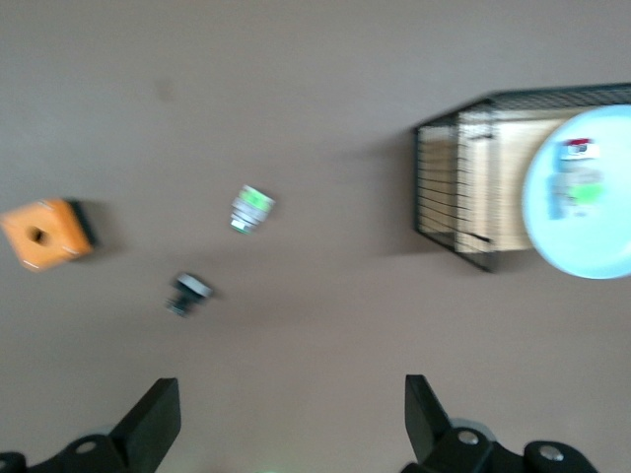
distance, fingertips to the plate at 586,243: 41.3 cm
